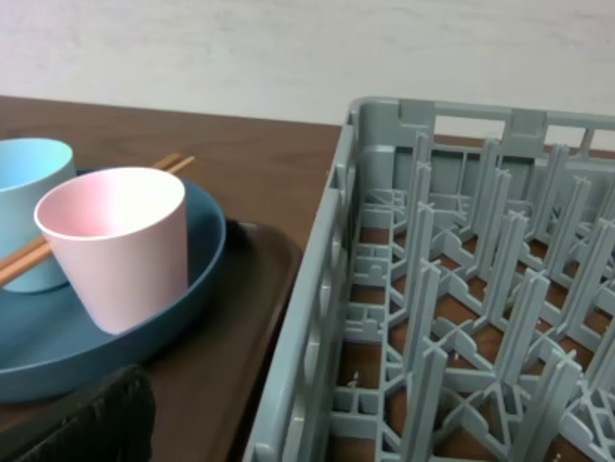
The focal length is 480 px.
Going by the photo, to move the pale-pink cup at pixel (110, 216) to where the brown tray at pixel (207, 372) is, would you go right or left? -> right
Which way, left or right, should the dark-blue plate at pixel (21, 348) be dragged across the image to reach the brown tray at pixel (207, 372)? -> right
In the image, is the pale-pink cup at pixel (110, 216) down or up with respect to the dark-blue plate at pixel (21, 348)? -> up
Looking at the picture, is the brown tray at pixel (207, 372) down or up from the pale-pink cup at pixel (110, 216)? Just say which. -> down
